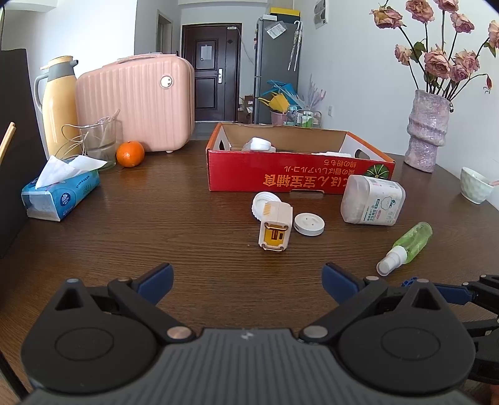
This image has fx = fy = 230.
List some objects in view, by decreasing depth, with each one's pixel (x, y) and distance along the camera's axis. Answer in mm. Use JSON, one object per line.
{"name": "pink flower vase", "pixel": [427, 127], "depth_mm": 487}
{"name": "pink suitcase", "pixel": [153, 94], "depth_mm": 444}
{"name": "orange fruit", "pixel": [129, 154], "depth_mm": 437}
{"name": "glass pitcher", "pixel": [98, 140], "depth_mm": 416}
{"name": "red cardboard box", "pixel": [323, 160], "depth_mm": 344}
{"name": "white round lid", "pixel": [260, 200], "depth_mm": 314}
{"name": "white round lid", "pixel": [306, 224], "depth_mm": 290}
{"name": "clear plastic jar", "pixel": [366, 200], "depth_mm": 279}
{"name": "small white orange box", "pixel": [277, 220], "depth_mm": 241}
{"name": "green spray bottle", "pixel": [403, 251], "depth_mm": 218}

